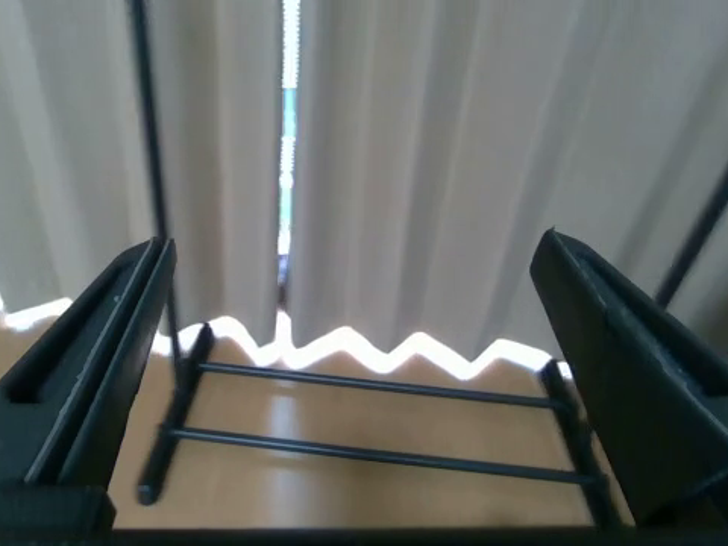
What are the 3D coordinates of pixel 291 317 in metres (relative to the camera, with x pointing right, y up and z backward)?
(-0.147, -0.090, -1.000)

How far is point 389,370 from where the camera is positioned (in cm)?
104.2

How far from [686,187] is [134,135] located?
0.91 meters

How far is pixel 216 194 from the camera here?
896mm

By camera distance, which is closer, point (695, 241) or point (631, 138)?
point (695, 241)

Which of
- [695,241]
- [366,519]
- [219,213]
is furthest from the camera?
[219,213]

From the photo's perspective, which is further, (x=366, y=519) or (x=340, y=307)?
(x=340, y=307)

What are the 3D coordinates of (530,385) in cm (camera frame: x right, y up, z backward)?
(33.9, -23.3, -105.8)

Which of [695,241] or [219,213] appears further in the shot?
[219,213]

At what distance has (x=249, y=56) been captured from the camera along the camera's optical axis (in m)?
0.73

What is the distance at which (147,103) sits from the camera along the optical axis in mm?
574

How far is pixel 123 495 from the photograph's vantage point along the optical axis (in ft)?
2.46

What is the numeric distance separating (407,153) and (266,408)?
0.53 m

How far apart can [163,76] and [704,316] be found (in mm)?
1079

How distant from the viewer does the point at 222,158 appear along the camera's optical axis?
0.85 meters

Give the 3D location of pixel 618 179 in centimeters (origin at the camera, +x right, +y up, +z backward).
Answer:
(42.3, 15.7, -87.2)

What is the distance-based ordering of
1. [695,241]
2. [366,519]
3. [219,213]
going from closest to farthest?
[695,241], [366,519], [219,213]

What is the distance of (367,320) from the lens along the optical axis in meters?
1.03

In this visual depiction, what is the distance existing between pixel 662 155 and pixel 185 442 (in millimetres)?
920

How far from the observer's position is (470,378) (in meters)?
1.05

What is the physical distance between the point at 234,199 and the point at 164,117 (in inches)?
7.35

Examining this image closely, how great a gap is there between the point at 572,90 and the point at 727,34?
20.6cm

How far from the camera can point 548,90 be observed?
28.92 inches
